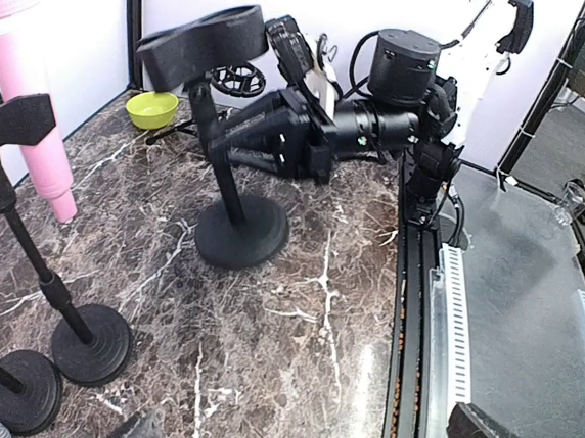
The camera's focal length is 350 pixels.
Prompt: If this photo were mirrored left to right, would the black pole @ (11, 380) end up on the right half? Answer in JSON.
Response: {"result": "yes"}

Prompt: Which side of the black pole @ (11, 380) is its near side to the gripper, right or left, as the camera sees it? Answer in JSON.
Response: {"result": "right"}

